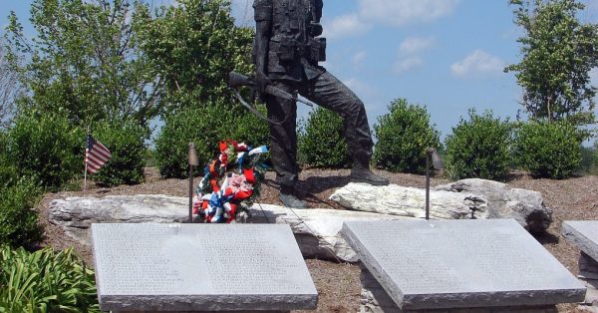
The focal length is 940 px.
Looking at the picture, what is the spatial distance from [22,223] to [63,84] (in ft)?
28.4

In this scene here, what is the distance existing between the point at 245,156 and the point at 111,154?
2826 millimetres

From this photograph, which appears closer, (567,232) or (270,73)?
(567,232)

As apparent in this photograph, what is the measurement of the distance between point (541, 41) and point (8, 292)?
37.8 ft

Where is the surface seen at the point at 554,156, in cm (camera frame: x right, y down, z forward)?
(347, 1, 1280)

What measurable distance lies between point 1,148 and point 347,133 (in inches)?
182

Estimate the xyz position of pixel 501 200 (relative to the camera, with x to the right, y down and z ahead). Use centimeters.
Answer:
(225, 49, 1048)

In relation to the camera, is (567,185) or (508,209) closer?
(508,209)

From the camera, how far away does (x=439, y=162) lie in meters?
8.11

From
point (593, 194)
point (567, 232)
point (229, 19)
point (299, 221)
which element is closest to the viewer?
point (567, 232)

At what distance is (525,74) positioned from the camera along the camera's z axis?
16828 millimetres

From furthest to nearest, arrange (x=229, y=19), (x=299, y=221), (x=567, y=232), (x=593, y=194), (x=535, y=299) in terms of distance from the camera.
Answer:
(x=229, y=19) > (x=593, y=194) > (x=299, y=221) > (x=567, y=232) > (x=535, y=299)

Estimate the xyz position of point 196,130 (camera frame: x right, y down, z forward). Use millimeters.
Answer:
(-1306, -338, 12062)

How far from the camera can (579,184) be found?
12461mm

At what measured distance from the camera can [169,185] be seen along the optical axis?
11.2m

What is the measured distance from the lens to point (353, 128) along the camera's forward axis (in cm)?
1055

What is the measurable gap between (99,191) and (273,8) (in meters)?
3.06

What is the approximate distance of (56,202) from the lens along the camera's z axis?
31.7ft

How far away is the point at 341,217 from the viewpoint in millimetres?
9664

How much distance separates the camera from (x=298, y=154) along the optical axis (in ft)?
44.1

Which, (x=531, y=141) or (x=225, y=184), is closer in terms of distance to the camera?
(x=225, y=184)

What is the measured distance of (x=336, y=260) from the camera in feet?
31.1

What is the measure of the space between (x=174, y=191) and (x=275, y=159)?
126 centimetres
